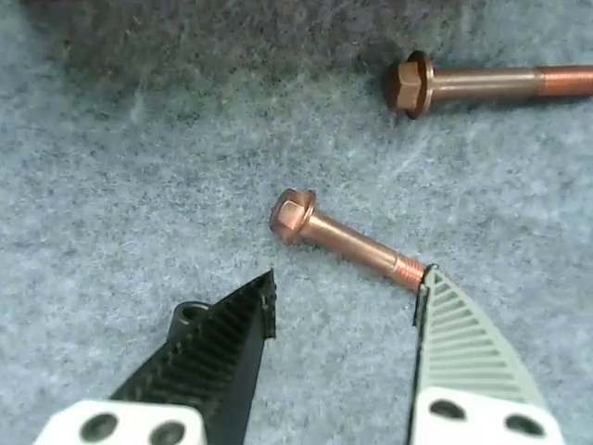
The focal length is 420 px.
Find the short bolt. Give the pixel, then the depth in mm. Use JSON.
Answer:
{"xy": [339, 240], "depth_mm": 146}

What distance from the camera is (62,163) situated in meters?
0.142

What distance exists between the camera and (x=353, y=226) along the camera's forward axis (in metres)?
0.151

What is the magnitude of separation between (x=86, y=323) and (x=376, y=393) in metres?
0.115

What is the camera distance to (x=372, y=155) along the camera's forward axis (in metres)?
0.145

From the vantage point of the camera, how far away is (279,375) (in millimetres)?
164

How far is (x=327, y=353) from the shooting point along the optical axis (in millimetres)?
163

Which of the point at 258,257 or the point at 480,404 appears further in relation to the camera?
the point at 258,257

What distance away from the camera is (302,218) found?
141 mm

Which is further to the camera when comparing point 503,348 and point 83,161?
point 83,161

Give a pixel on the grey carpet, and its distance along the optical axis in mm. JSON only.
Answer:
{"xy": [140, 184], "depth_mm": 145}

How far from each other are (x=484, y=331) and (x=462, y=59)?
0.296ft

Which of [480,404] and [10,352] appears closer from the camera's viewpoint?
[480,404]

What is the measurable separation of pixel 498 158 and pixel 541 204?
0.024 metres

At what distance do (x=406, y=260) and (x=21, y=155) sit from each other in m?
0.138

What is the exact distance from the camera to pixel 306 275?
0.155 m

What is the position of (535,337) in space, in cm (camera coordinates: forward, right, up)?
(16.4, 9.3, -4.5)

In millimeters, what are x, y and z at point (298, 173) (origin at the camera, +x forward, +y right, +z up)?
(146, 1, 17)

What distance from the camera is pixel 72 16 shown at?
5.19 inches
